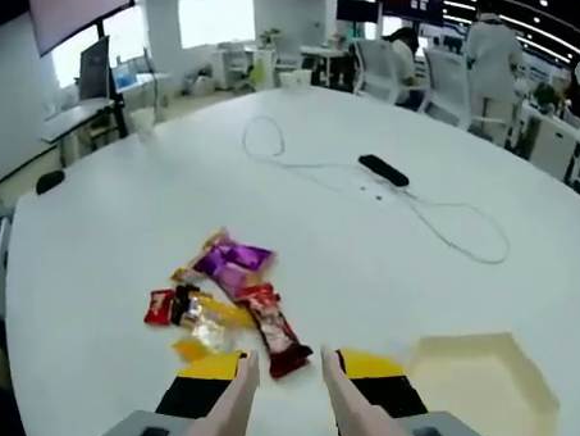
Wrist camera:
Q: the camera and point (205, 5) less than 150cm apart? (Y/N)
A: N
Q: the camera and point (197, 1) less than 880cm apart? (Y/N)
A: Y
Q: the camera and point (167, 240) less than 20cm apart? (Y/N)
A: N
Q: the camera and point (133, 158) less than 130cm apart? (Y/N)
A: Y
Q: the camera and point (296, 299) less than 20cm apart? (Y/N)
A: N
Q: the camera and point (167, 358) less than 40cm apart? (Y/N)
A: Y
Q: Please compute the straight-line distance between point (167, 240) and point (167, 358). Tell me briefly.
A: About 17.6cm apart.
